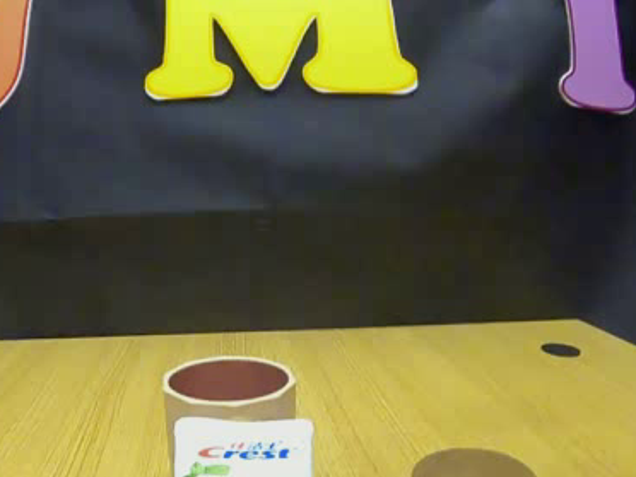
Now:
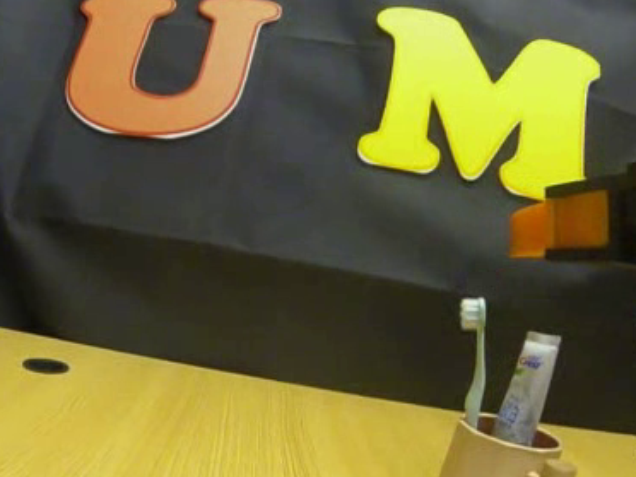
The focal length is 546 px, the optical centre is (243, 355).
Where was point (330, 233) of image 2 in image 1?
[135, 181]
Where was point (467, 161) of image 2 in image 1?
[264, 71]
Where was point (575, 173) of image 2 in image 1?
[389, 55]
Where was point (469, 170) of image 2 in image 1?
[267, 79]
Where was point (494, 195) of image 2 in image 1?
[302, 99]
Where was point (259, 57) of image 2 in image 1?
[35, 26]
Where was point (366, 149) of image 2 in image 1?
[155, 86]
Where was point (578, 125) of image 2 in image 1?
[384, 6]
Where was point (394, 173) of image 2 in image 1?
[188, 103]
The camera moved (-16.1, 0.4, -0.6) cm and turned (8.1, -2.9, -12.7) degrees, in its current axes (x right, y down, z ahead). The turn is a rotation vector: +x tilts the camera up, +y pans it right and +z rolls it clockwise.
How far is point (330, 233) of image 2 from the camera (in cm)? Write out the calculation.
In image 1: (135, 181)
Lens distortion: too large to triangulate
Depth: about 65.8 cm
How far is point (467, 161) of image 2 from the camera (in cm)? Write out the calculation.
In image 1: (264, 71)
Lens distortion: too large to triangulate
Depth: about 62.7 cm
